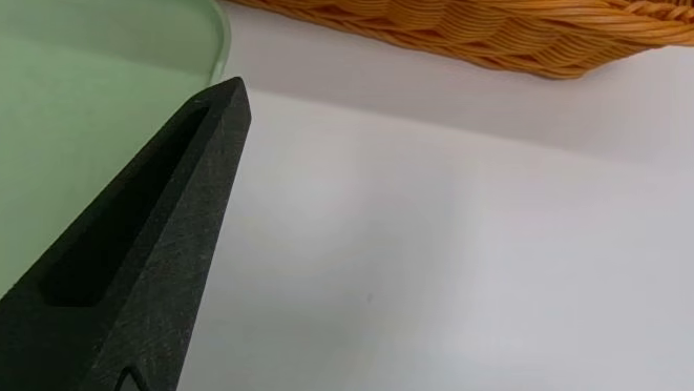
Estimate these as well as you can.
(1) I'm checking: the spot at (x=603, y=253) further than 6 inches from the camera?
Solution: yes
(2) Is the separation between the spot at (x=164, y=215) and the camera under 3 inches?
Solution: no
(3) What distance is there between the spot at (x=164, y=215) and the spot at (x=195, y=168) (inches)?
Solution: about 0.4 inches
(4) In terms of depth, which comes first from the camera: the spot at (x=328, y=294) or the spot at (x=195, y=168)?
Solution: the spot at (x=195, y=168)
(5) How far into the scene is the spot at (x=654, y=341), counting from the camera (inches)?
Solution: about 11.2 inches
(6) Report the depth value at the spot at (x=88, y=341). Give it in inches.
Solution: about 2.9 inches
